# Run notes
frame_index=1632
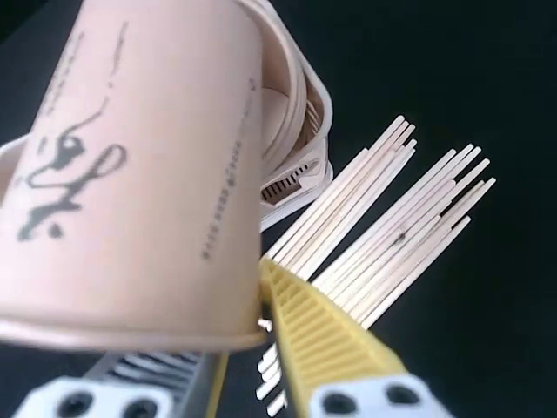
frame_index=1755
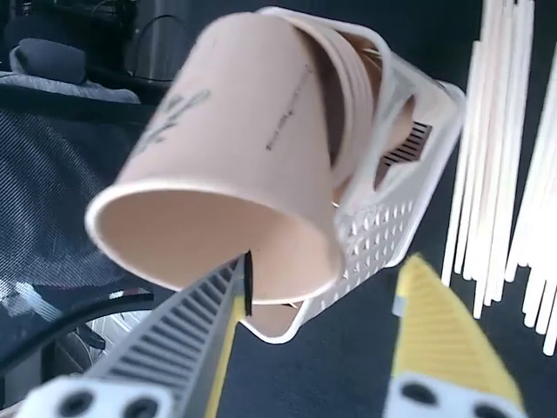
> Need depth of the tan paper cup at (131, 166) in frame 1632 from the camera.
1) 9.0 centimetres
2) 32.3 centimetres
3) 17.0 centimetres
1
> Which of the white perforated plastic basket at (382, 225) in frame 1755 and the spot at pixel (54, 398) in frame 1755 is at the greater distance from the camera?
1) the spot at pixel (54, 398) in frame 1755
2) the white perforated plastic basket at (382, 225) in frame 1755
2
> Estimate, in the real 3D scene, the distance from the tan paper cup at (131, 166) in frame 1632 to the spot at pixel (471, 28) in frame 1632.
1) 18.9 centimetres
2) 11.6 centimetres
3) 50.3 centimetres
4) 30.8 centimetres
4
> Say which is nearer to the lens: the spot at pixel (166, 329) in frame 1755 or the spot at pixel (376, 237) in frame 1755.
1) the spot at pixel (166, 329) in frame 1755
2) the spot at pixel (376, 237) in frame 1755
1
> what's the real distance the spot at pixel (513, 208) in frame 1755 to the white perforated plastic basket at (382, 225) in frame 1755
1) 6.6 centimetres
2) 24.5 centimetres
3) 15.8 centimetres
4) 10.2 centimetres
4
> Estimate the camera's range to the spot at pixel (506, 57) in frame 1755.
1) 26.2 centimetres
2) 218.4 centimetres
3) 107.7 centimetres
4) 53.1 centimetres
1
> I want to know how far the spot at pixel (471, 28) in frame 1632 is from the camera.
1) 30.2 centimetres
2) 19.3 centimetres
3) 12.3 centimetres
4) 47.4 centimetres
1
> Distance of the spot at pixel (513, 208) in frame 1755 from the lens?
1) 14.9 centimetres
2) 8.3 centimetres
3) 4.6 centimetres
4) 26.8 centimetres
4
